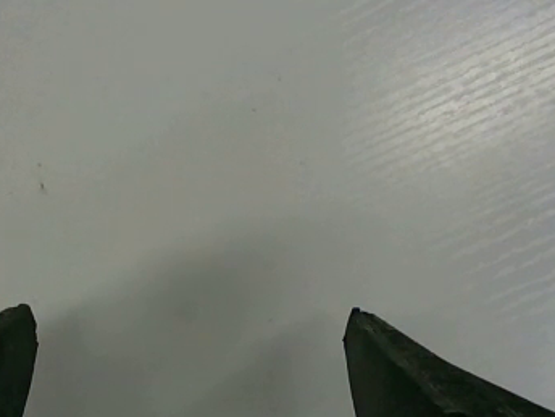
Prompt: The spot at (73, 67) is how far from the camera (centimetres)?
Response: about 20.6 cm

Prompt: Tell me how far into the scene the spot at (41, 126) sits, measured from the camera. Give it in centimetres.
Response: about 20.7 cm

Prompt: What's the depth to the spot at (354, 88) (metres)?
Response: about 0.197 m

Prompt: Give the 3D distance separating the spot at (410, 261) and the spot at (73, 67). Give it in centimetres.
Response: about 12.5 cm

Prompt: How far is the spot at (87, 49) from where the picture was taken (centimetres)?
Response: about 20.5 cm

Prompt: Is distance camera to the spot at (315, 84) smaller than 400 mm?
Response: yes

